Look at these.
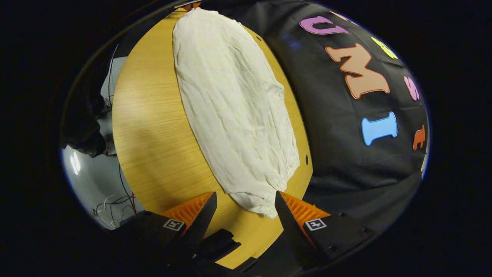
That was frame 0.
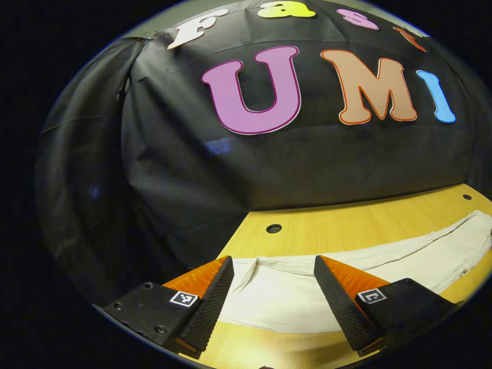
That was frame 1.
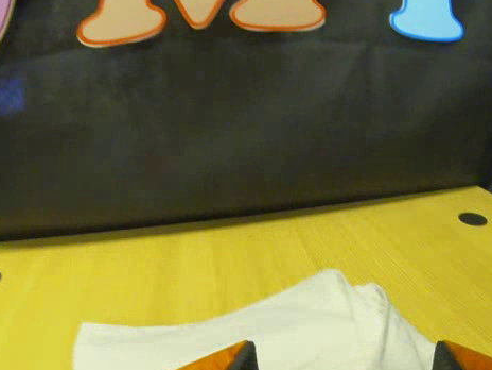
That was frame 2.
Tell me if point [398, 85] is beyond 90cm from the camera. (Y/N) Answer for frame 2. N
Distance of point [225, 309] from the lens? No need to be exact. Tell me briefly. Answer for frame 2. About 34cm from the camera.
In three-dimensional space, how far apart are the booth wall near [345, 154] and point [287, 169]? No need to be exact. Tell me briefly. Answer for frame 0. approx 53cm
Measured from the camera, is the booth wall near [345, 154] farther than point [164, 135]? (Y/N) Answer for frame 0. Y
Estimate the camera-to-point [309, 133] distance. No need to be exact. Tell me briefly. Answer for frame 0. The camera is 68cm from point [309, 133].
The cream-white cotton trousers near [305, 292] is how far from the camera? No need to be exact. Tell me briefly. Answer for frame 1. Roughly 23cm from the viewpoint.
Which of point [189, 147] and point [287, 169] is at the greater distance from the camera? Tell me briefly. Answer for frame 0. I think point [287, 169].
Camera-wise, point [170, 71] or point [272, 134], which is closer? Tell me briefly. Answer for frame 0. It's point [170, 71].
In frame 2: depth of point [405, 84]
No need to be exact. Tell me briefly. I'd say 47cm.
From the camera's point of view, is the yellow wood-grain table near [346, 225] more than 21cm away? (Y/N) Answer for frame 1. Y
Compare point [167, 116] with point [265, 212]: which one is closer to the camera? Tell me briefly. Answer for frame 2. Point [167, 116], I think.
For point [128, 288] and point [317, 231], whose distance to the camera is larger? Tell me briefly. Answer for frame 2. The more distant is point [317, 231].
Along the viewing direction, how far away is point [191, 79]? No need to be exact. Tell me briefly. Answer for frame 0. I'd say 14cm.
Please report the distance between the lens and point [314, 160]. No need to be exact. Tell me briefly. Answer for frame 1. 45cm from the camera.
